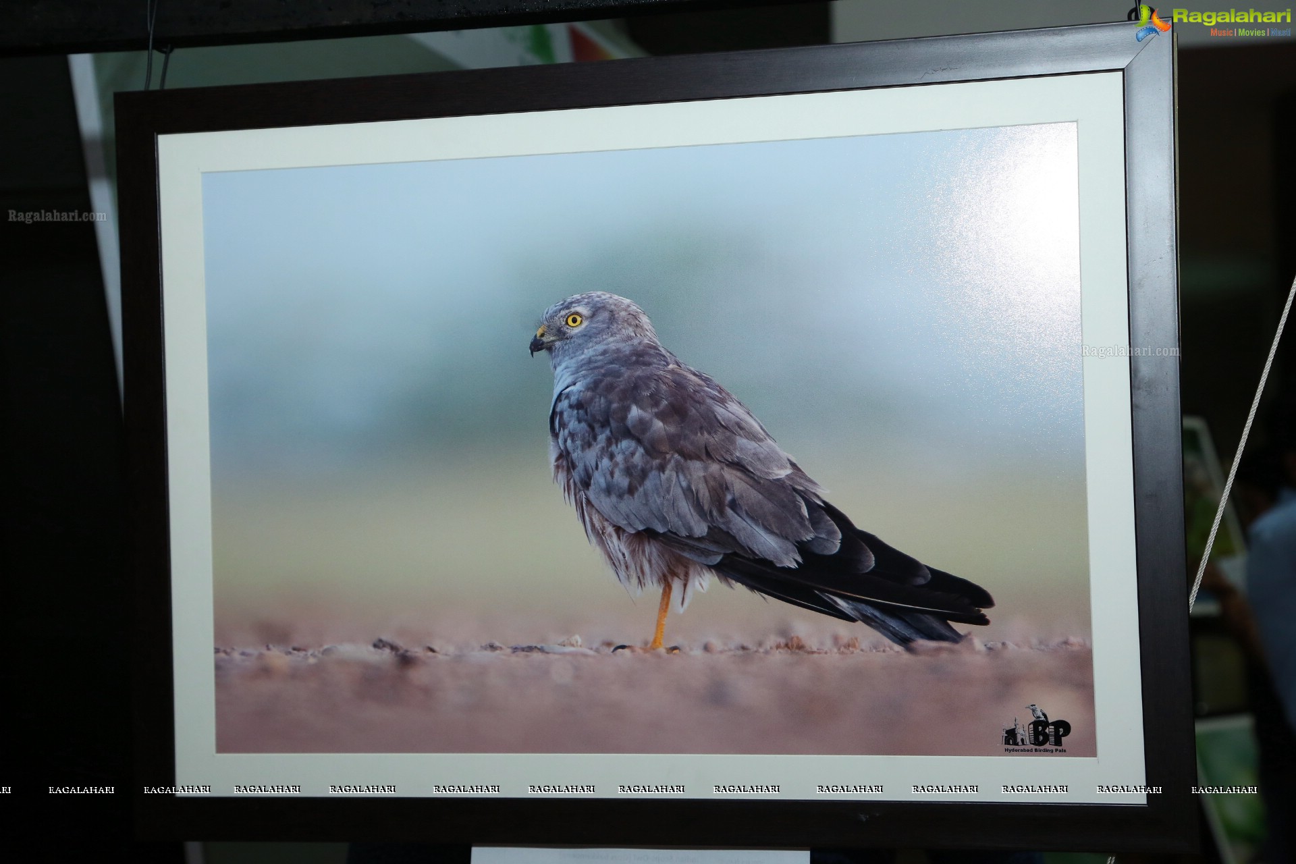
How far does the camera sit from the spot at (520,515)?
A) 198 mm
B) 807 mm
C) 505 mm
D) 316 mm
B
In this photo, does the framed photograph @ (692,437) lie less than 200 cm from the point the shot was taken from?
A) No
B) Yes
B
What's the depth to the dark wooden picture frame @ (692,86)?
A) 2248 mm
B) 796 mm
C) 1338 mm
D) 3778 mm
B
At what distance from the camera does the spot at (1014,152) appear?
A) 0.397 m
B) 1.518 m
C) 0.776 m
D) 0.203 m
C
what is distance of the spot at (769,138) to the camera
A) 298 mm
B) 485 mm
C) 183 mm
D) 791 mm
D
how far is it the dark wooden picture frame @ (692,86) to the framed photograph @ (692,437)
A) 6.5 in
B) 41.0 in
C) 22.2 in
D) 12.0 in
D
